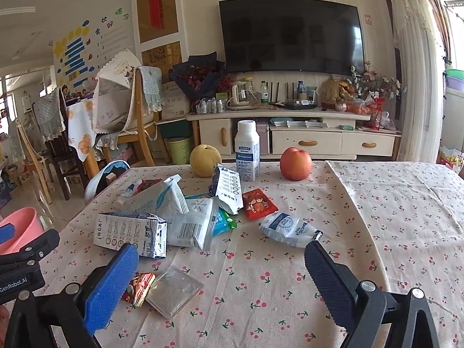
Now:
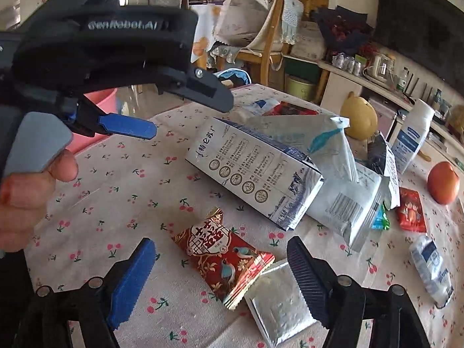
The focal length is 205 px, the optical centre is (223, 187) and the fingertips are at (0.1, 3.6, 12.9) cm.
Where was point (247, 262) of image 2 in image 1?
[137, 280]
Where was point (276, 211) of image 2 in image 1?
[144, 250]
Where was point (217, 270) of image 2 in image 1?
[124, 290]
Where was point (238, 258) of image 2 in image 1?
[132, 280]
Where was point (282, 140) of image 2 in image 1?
[142, 209]
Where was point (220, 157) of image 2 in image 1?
[109, 235]
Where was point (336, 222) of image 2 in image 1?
[186, 241]
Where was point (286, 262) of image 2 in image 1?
[162, 274]
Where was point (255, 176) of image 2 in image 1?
[128, 237]
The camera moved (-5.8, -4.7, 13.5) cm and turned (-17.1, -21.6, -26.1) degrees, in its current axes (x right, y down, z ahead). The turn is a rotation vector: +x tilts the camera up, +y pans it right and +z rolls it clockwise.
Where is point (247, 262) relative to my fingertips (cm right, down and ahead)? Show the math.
Same point in image 1: (137, 280)
Lens distortion: too large to triangulate
Depth by eye ≈ 13.7 cm
Right of the camera ≈ 1.8 cm
Down from the camera ≈ 5.3 cm
From the fingertips = (right, down, depth) − fingertips = (1.8, 5.3, 13.7) − (0.1, 3.6, 12.9) = (1.7, 1.7, 0.8) cm
Would the fingertips close on that exact spot? maybe
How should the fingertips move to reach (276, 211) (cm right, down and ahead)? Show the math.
Same point in image 1: (144, 250)
Lens distortion: too large to triangulate
Depth by eye ≈ 16.2 cm
Right of the camera ≈ 4.3 cm
Down from the camera ≈ 2.0 cm
From the fingertips = (right, down, depth) − fingertips = (4.3, 2.0, 16.2) − (0.1, 3.6, 12.9) = (4.2, -1.6, 3.3) cm
Would the fingertips close on that exact spot? no
